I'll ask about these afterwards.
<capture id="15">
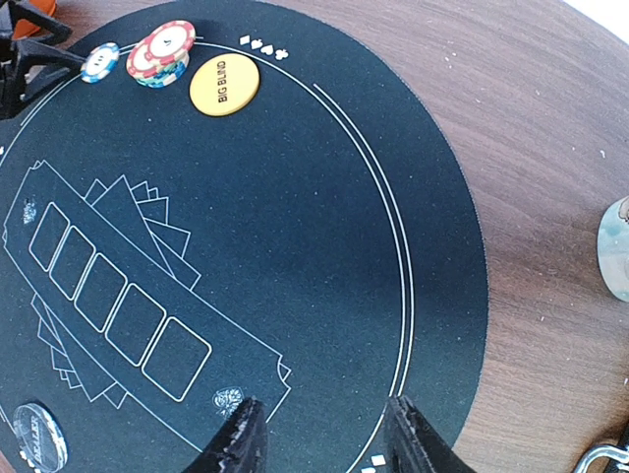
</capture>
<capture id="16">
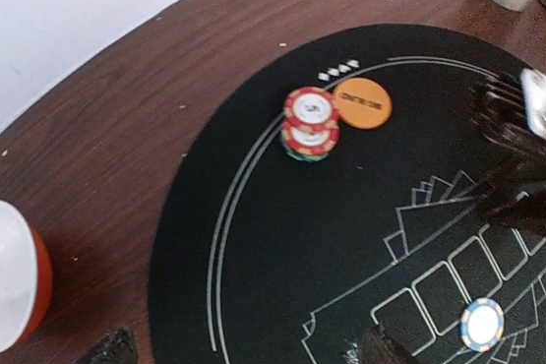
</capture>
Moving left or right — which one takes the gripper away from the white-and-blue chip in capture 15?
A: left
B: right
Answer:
B
